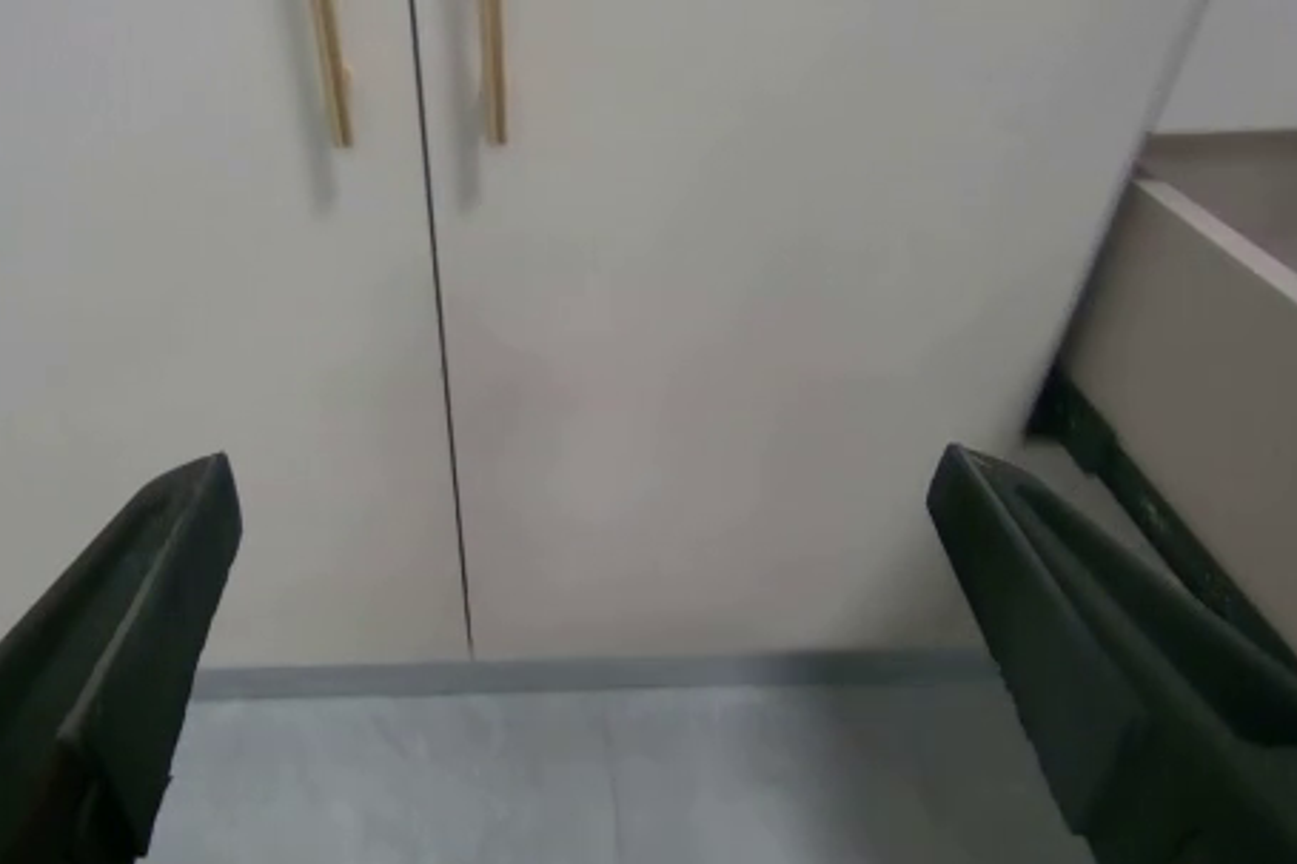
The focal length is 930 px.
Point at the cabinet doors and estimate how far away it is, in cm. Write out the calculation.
Pixel: (756, 286)
Opposite edges: (448, 326), (1061, 326)
Size in the image = 1061 - 448 = 613 px
Real size ~ 40.4 cm
Depth = focal length * real size / size in the image = 930 * 40.4 / 613 = 61.3 cm
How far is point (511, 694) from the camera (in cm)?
91.7
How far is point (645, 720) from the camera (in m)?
0.899
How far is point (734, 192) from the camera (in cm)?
53.6
